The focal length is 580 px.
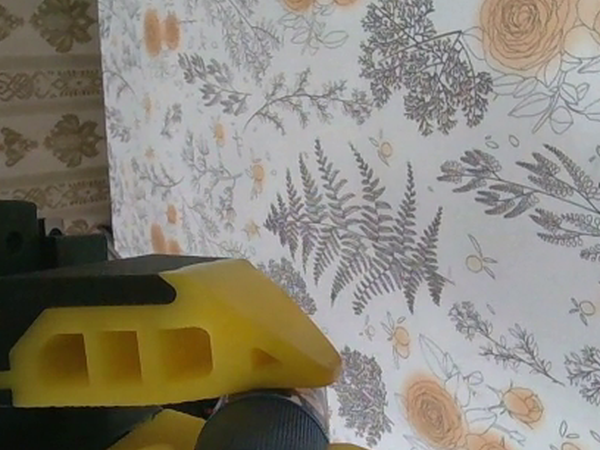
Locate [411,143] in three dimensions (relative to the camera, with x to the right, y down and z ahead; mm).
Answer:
(53, -39, 286)

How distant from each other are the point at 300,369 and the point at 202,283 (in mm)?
26

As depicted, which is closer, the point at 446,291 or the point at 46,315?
the point at 46,315

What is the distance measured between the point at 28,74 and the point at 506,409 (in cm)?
62.1

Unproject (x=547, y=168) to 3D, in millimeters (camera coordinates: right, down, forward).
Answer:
(95, -21, 232)

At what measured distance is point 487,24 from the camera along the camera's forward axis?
9.56 inches

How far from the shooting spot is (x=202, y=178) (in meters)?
0.48

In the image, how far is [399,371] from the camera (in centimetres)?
32.1

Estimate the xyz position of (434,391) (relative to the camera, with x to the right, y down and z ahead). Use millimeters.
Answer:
(69, 87, 301)

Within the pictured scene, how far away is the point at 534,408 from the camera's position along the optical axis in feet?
0.83

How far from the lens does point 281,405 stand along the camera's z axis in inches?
3.90

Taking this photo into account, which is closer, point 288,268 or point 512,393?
point 512,393

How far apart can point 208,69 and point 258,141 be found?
82 millimetres

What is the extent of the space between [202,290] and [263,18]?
295mm

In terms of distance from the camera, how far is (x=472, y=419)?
28.3cm

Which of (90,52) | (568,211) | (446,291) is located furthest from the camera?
(90,52)

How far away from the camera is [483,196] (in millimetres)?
259

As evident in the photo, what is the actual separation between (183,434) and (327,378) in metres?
0.05

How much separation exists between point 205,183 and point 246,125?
0.09 meters

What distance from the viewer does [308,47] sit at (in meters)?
0.34

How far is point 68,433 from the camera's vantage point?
0.14 m

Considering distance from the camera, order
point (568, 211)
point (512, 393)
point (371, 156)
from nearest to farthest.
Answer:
point (568, 211)
point (512, 393)
point (371, 156)

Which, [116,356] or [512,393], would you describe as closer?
[116,356]
